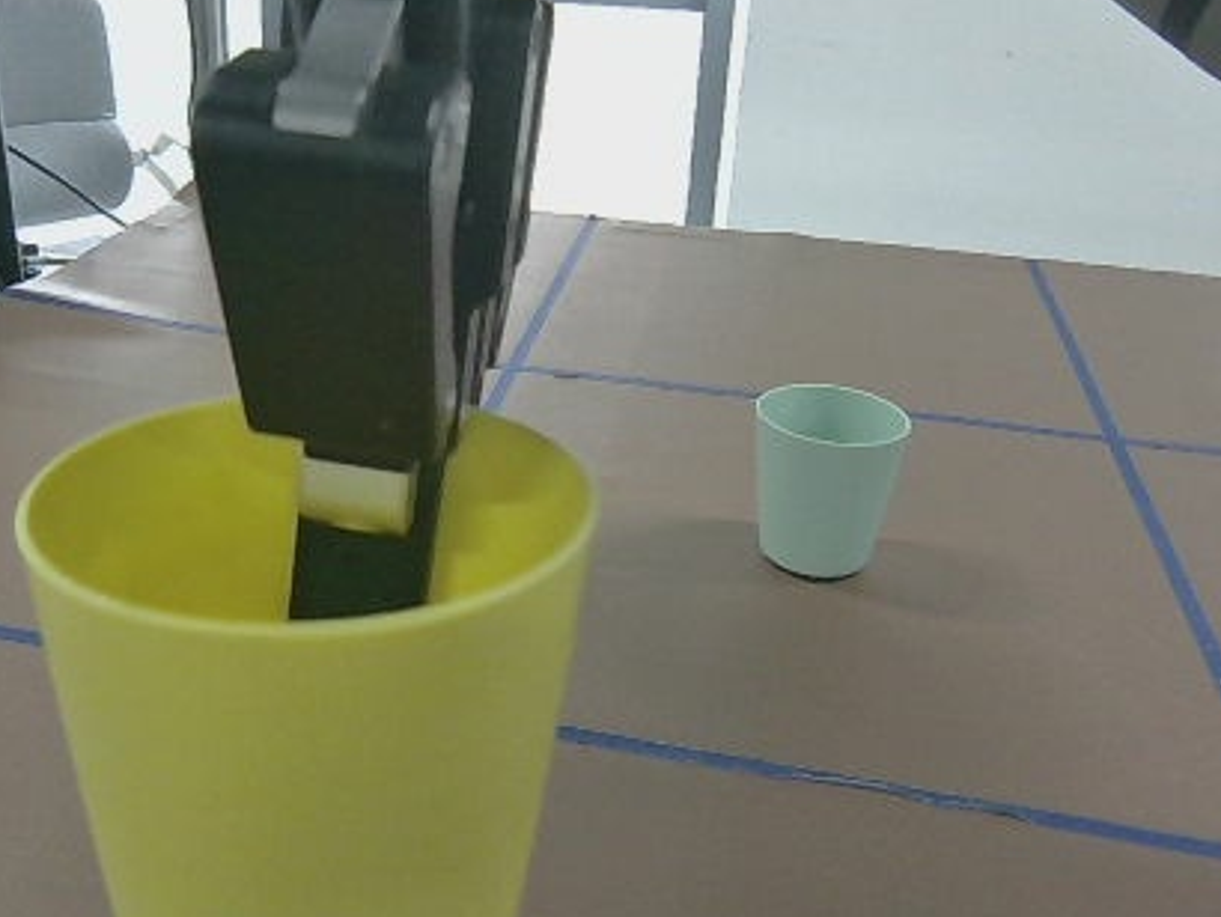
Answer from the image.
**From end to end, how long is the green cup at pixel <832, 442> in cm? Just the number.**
10.5

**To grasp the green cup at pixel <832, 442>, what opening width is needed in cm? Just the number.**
6.8

